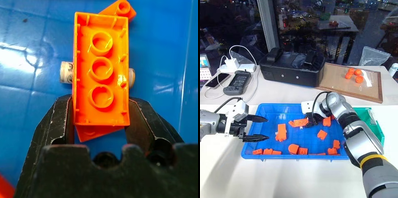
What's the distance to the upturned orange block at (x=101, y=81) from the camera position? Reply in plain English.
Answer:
About 3.8 in.
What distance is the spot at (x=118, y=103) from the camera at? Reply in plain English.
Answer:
Roughly 3.9 in.
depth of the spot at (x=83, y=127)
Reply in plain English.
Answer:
About 3.9 in from the camera.
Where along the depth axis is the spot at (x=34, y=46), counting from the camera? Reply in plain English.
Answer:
It's 4.3 in away.
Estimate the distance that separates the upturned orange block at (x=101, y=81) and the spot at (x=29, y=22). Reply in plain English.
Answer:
They're about 2.6 in apart.
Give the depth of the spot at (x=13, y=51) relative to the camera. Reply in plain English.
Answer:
Around 4.2 in.
